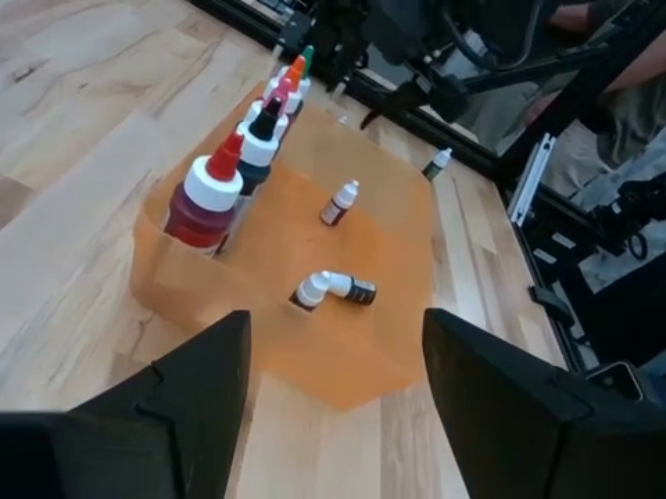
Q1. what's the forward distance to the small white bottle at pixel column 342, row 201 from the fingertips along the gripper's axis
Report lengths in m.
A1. 0.302

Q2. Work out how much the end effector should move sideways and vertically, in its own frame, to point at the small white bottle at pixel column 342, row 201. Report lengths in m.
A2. 0.027 right; 0.039 down

